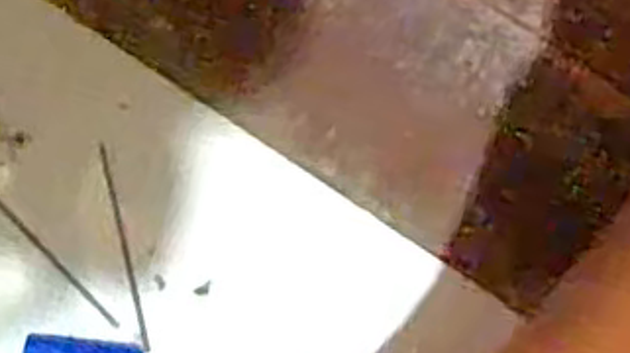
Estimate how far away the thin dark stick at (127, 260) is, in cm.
48.1
